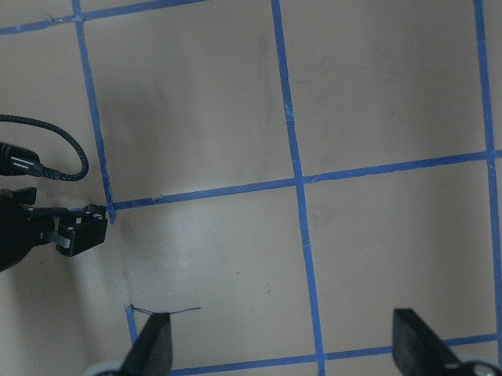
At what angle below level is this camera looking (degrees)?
83
